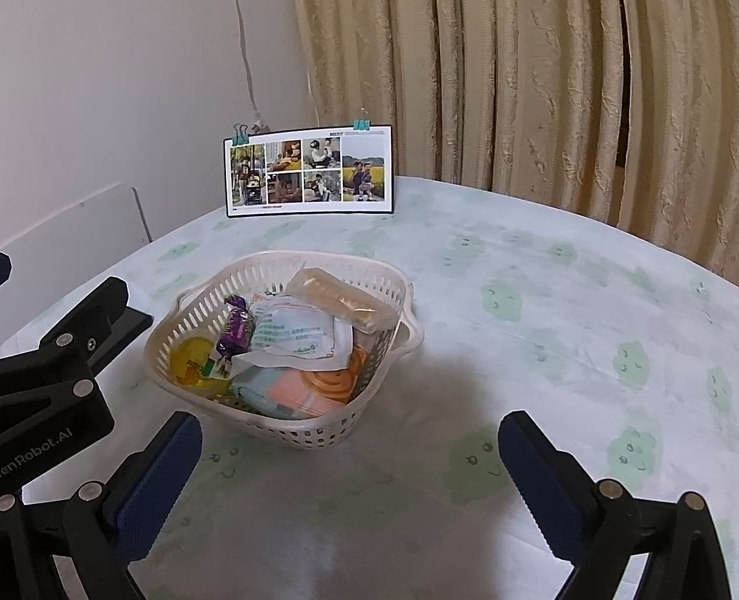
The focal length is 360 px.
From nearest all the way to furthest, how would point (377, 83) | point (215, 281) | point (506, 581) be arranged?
point (506, 581) → point (215, 281) → point (377, 83)

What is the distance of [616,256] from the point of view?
41.9cm

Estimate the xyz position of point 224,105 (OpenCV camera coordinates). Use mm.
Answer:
(-457, -634, 949)

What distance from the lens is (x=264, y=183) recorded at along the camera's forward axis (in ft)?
1.836

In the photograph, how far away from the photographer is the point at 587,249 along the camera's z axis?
43.8cm

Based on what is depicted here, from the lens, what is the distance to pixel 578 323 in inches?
12.44

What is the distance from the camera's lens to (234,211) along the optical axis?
0.580 meters

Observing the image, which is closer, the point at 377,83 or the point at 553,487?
the point at 553,487

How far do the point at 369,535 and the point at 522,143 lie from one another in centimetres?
98.5

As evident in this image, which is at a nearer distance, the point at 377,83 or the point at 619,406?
the point at 619,406

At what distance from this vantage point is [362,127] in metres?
0.513

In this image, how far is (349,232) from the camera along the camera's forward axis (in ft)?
1.625

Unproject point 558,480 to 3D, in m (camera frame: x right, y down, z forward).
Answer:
(0.046, 0.043, 0.068)

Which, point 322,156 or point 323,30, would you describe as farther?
point 323,30

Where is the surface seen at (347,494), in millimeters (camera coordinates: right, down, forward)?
(-12, 118, 192)

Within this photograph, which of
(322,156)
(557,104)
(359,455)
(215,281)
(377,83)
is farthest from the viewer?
(377,83)

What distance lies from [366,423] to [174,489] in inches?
6.76

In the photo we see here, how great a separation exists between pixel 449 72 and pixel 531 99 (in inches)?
9.24

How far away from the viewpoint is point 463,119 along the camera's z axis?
88.4 centimetres

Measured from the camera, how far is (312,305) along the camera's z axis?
22.6 cm

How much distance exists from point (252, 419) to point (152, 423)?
14.1 cm

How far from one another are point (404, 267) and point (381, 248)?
5.3 cm

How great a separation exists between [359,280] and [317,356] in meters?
0.101
